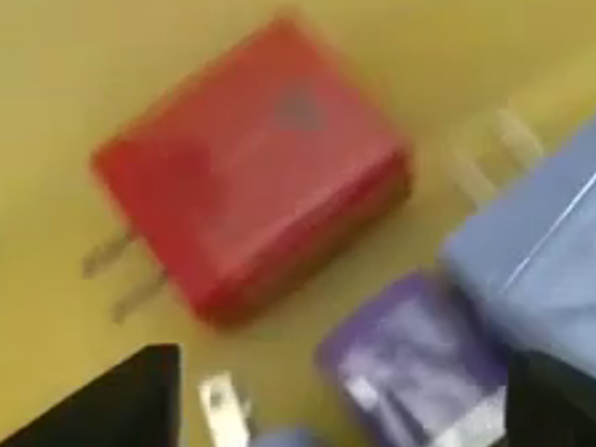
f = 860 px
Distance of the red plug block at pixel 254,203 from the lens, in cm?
Roughly 17.5 centimetres from the viewpoint.
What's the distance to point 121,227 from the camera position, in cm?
Roughly 21.0 centimetres from the viewpoint.
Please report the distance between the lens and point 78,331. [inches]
Somewhere near 8.0 inches.
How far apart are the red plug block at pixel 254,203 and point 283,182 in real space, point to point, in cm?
I get 0.7 centimetres.
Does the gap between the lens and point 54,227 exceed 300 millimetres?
no
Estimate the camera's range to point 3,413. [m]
0.201 metres or so.
